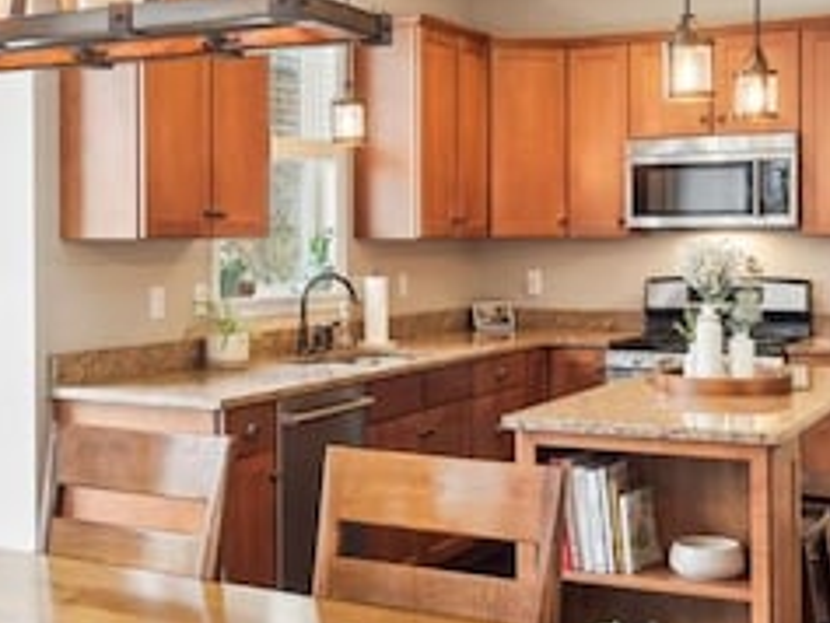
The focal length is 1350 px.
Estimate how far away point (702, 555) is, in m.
3.242
